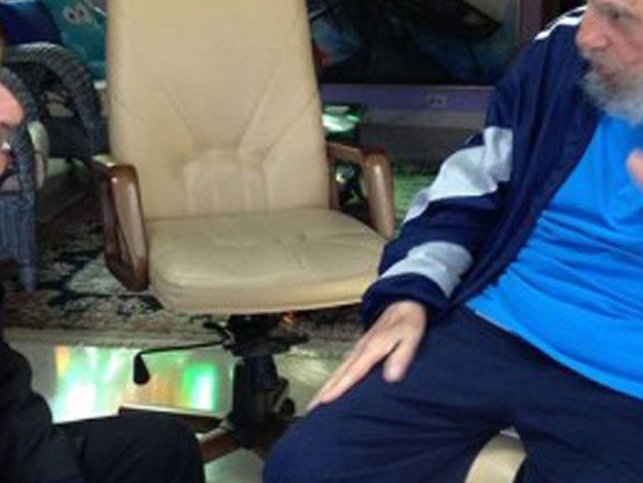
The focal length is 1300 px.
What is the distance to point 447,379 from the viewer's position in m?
1.73

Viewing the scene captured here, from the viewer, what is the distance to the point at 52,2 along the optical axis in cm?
575

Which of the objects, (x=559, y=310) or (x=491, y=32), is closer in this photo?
(x=559, y=310)

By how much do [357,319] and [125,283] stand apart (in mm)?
1212

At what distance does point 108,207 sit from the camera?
263cm

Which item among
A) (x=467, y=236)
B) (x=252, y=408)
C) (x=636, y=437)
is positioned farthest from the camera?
(x=252, y=408)

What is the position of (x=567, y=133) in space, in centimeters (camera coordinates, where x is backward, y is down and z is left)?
(-182, -15, -35)

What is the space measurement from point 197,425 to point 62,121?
2279mm

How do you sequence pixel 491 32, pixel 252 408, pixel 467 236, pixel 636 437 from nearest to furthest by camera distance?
1. pixel 636 437
2. pixel 467 236
3. pixel 252 408
4. pixel 491 32

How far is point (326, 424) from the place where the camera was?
1707 millimetres

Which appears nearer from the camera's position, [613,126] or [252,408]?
[613,126]

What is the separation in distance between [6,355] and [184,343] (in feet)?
5.98

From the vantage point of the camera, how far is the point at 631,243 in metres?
1.72

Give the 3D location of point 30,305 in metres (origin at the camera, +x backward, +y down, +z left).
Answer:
(-3.81, 0.18, 0.85)

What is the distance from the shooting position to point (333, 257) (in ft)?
8.40

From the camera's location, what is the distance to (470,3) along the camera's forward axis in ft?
21.2

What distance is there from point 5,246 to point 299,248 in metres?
1.60

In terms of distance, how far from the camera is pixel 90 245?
4429mm

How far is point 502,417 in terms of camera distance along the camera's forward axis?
1.68m

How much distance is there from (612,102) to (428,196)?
336 millimetres

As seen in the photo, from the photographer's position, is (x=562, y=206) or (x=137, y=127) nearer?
(x=562, y=206)

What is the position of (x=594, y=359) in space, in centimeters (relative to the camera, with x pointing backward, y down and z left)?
(-169, 15, -35)

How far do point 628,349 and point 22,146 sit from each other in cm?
254
